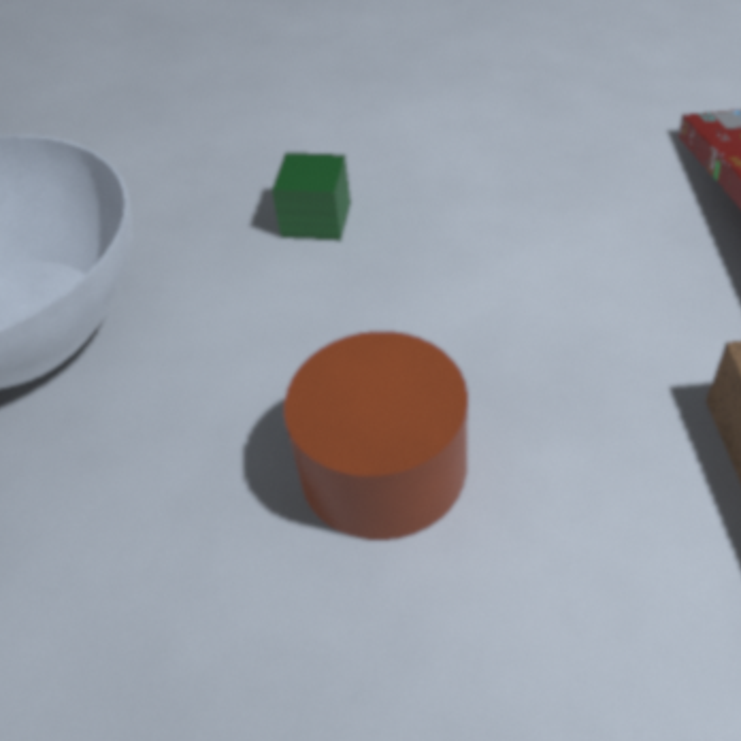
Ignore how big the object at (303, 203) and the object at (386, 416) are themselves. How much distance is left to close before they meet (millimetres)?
67
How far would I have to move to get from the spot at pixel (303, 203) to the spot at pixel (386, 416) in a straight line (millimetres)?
98
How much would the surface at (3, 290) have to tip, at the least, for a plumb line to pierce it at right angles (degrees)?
0
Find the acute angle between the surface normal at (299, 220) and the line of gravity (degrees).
90
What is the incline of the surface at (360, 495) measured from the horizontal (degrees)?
90
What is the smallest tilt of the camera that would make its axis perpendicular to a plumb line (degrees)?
49
